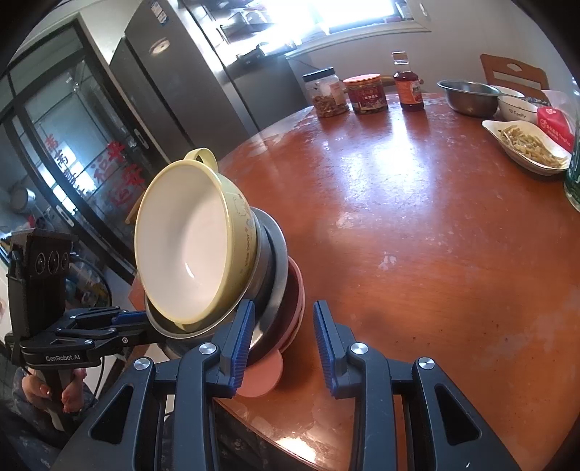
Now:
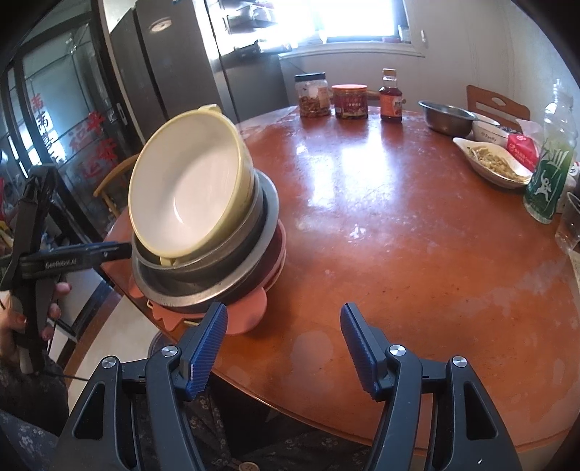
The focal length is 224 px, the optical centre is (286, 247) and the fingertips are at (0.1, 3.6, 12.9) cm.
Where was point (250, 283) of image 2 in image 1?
[265, 346]
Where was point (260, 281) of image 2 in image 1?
[276, 342]
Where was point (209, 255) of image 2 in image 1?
[220, 322]
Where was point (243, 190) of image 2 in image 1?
[239, 255]
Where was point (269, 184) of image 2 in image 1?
[275, 226]
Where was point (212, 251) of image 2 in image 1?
[222, 319]
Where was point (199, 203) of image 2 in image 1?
[206, 255]
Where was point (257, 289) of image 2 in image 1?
[273, 351]
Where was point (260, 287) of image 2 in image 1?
[275, 349]
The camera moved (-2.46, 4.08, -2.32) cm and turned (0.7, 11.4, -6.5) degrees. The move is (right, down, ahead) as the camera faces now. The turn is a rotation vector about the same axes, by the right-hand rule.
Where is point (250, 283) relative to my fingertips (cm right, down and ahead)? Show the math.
Match in image 1: (265, 346)
Lens distortion: too large to triangulate
Depth by eye ≈ 15.9 cm
Right of the camera = (x - centre x) × depth / focal length = (250 - 286) × 15.9 / 224 = -2.6 cm
Down from the camera = (y - centre y) × depth / focal length = (283 - 247) × 15.9 / 224 = 2.6 cm
Offset = (right, down, depth) - fingertips = (-2.6, 2.6, 15.9) - (0.1, 3.6, 12.9) = (-2.7, -1.0, 3.0) cm
Is that point where the fingertips would close? no
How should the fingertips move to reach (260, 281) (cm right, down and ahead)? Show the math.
Match in image 1: (276, 342)
Lens distortion: too large to triangulate
Depth by eye ≈ 16.3 cm
Right of the camera = (x - centre x) × depth / focal length = (260 - 286) × 16.3 / 224 = -1.9 cm
Down from the camera = (y - centre y) × depth / focal length = (281 - 247) × 16.3 / 224 = 2.5 cm
Offset = (right, down, depth) - fingertips = (-1.9, 2.5, 16.3) - (0.1, 3.6, 12.9) = (-2.0, -1.1, 3.4) cm
Is that point where the fingertips would close? no
